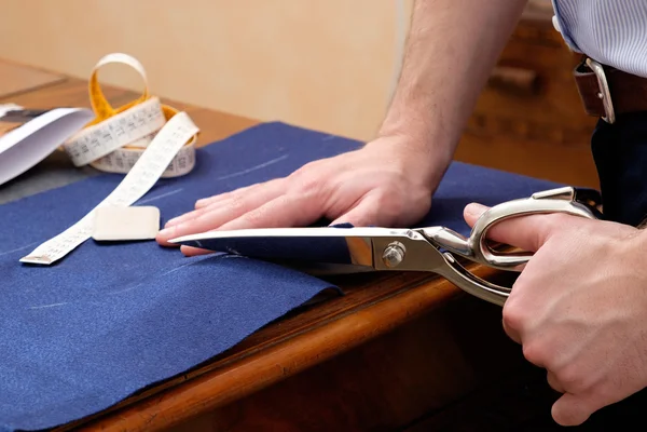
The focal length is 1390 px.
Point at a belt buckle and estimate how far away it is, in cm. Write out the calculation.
Position in the image: (603, 90)
Endpoints: (593, 59), (613, 122)
Span in the image = sqrt((613 - 593)^2 + (122 - 59)^2) = 66 px
True span: about 4.4 cm
Depth = focal length * true span / span in the image = 1390 * 4.4 / 66 = 92.7 cm
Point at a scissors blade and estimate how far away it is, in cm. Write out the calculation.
Position in the image: (303, 244)
Endpoints: (171, 242), (424, 240)
Span in the image = sqrt((424 - 171)^2 + (242 - 240)^2) = 253 px
True span: about 15.9 cm
Depth = focal length * true span / span in the image = 1390 * 15.9 / 253 = 87.4 cm
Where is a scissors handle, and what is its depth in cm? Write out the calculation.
Position in the image: (511, 211)
Endpoints: (449, 250), (597, 193)
Span in the image = sqrt((597 - 449)^2 + (250 - 193)^2) = 159 px
True span: about 9.8 cm
Depth = focal length * true span / span in the image = 1390 * 9.8 / 159 = 85.7 cm
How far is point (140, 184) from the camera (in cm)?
114.3
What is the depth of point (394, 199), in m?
0.97
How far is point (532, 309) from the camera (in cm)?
82.0
